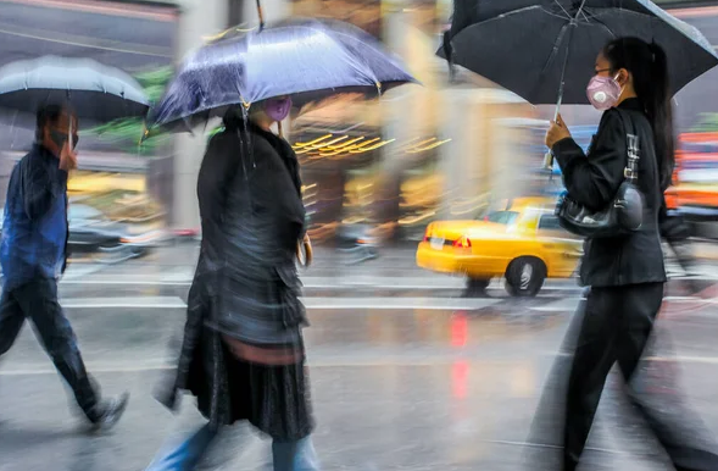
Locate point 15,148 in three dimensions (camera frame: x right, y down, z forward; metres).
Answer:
(-7.68, -1.95, 17.58)

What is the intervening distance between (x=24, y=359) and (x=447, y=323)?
4131 mm

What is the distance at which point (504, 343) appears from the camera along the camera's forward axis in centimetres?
712

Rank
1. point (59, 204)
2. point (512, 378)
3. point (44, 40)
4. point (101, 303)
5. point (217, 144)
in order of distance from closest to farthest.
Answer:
point (217, 144), point (59, 204), point (512, 378), point (101, 303), point (44, 40)

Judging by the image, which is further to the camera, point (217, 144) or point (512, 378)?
point (512, 378)

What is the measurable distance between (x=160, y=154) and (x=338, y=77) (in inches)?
692

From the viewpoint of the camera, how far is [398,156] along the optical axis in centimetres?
2082

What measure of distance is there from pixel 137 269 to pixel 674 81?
11.8m

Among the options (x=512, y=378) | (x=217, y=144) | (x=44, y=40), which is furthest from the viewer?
(x=44, y=40)

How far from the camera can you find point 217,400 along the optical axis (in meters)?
2.77

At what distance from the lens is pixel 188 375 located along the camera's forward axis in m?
2.85

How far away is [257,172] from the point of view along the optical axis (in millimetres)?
2666

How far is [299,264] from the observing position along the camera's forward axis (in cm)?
309

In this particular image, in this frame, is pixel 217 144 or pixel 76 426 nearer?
pixel 217 144

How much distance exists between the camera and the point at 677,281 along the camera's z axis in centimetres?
1194

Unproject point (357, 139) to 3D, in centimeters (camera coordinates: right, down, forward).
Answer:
(-3, -251, 2061)

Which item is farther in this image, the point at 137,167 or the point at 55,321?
the point at 137,167

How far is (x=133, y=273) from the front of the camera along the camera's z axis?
1323 cm

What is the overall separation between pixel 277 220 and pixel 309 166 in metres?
17.4

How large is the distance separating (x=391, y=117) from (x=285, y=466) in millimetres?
18595

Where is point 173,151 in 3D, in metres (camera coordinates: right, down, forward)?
(-4.61, -2.08, 19.59)

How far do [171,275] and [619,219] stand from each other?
11.1 m

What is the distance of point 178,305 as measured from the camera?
9.48 m
